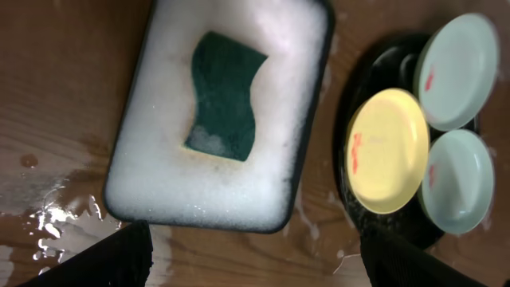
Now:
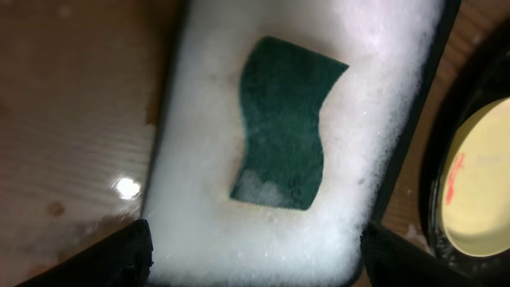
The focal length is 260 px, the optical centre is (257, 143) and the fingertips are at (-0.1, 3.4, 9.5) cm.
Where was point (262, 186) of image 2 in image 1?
[209, 137]
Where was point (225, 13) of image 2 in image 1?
[182, 13]
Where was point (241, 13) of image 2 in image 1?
[193, 14]
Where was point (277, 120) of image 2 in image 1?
[219, 90]
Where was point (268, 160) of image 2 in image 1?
[213, 119]
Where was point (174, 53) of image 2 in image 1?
[145, 36]
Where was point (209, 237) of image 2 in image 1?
[168, 177]
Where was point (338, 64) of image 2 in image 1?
[260, 54]
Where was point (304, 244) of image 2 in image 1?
[243, 189]
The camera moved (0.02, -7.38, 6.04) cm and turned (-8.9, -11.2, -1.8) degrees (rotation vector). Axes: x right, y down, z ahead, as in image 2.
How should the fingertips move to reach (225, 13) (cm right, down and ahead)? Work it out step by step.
Match in image 1: (182, 13)
Lens distortion: small
With the camera's turn undone = (182, 13) rotated by (8.9, 11.2, 1.8) degrees = (235, -38)
Parallax in y = -38 - 13 = -51 px
Pixels from centre = -38 - 143 = -181 px
Depth = (focal length · move down - pixels from centre · move ahead) / parallax = (260 · (-7.38) - (-181) · 6.04) / (-51) = (-1918.8 - (-1093.24)) / (-51) = -825.56 / (-51) = 16.2 cm
Right of the camera = (x - centre x) · depth / focal length = (225 - 257) · 16.2 / 260 = -2.0 cm
Down from the camera = (y - centre y) · depth / focal length = (13 - 143) · 16.2 / 260 = -8.1 cm
Offset = (right, down, depth) - fingertips = (-2.0, -8.1, 16.2) - (-0.1, 3.4, 9.5) = (-1.9, -11.5, 6.7) cm
Between the fingers? no
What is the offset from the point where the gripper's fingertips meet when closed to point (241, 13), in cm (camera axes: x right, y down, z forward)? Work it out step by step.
Match in image 1: (193, 14)
Lens distortion: small
With the camera's turn undone = (193, 14) rotated by (8.9, 11.2, 1.8) degrees = (247, -38)
Parallax in y = -38 - 13 = -51 px
Pixels from centre = -38 - 143 = -181 px
Depth = (focal length · move down - pixels from centre · move ahead) / parallax = (260 · (-7.38) - (-181) · 6.04) / (-51) = (-1918.8 - (-1093.24)) / (-51) = -825.56 / (-51) = 16.2 cm
Right of the camera = (x - centre x) · depth / focal length = (241 - 257) · 16.2 / 260 = -1.0 cm
Down from the camera = (y - centre y) · depth / focal length = (13 - 143) · 16.2 / 260 = -8.1 cm
Offset = (right, down, depth) - fingertips = (-1.0, -8.1, 16.2) - (-0.1, 3.4, 9.5) = (-0.9, -11.5, 6.7) cm
Between the fingers? no
